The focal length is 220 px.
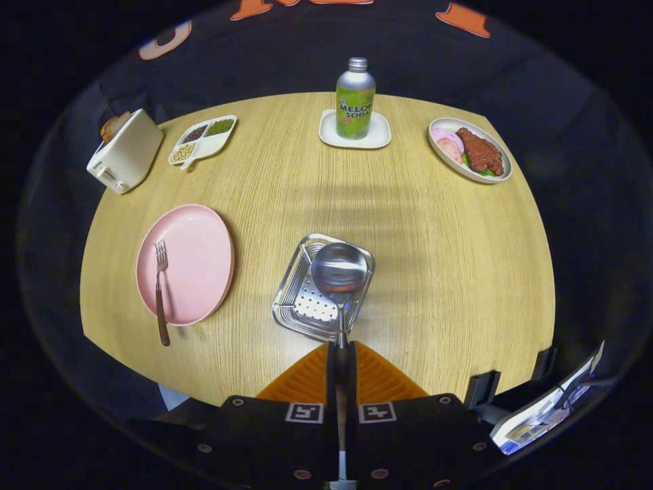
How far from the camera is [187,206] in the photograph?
313 millimetres

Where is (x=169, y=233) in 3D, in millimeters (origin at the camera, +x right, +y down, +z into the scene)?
(-275, -26, 320)

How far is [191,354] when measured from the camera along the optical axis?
0.883 ft

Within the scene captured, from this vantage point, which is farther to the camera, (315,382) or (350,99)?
(350,99)

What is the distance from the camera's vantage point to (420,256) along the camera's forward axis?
0.292 m

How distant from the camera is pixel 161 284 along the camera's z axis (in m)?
0.293

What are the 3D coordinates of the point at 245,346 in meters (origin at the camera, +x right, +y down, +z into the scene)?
(-0.117, 0.163, 0.271)

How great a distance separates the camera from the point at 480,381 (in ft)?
0.685

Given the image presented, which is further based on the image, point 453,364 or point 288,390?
point 453,364

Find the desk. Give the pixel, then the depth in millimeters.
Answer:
[417,238], 300 millimeters

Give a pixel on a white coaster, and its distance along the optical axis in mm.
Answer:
(328, 129), 378 mm

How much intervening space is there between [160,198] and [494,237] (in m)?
0.636

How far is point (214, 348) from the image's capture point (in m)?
0.271

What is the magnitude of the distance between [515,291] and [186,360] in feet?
1.833

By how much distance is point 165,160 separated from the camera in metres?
0.405

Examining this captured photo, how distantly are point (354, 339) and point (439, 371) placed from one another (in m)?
0.143

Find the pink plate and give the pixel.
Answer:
(190, 262)

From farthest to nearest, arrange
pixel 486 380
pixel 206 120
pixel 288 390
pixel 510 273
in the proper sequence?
pixel 206 120 → pixel 510 273 → pixel 486 380 → pixel 288 390

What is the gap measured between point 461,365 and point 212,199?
1.671 feet

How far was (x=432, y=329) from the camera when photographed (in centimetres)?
26.1
